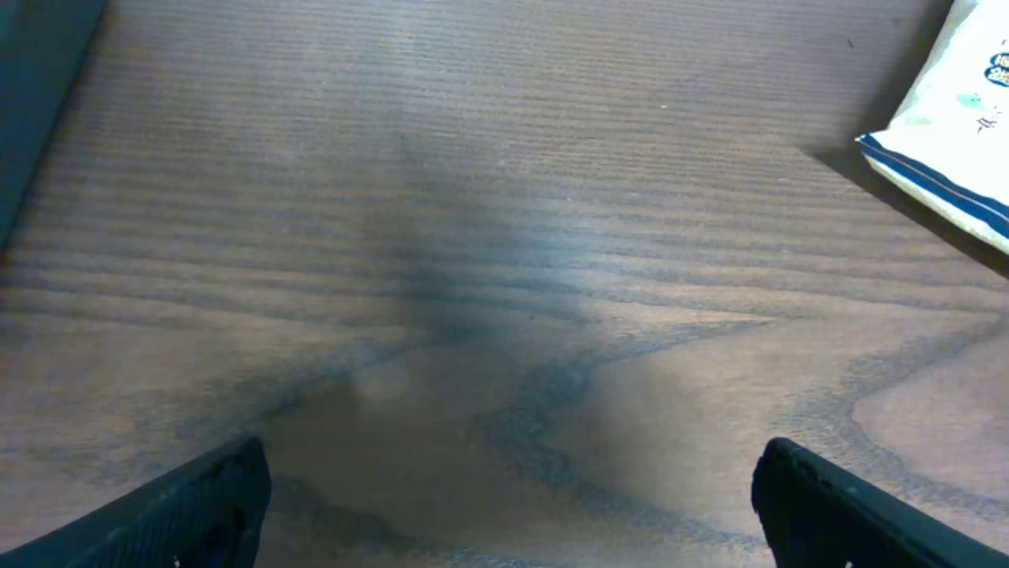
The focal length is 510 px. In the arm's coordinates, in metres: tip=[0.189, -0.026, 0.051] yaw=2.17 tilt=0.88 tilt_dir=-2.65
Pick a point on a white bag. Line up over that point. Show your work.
White bag: at (940, 149)
Going straight down, the gripper lands at: (475, 482)
Error right in the picture ≈ 0.164 m
Error up in the picture ≈ 0.116 m
Picture right, in the arm's axes = (cos(yaw), sin(yaw)) = (cos(2.17), sin(2.17)) = (-0.564, 0.826)
Picture up, in the arm's axes = (-sin(yaw), cos(yaw)) = (-0.826, -0.564)
Move = error right × picture right + error up × picture up = 0.164 × (-0.564, 0.826) + 0.116 × (-0.826, -0.564) = (-0.188, 0.070) m
New position = tip + move = (0.189, -0.026) + (-0.188, 0.070) = (0.001, 0.044) m
Length of the move = √((-0.188)² + 0.070²) = 0.201 m
Already lined up (within 0.02 m)? 0.201 ≥ 0.02, so no
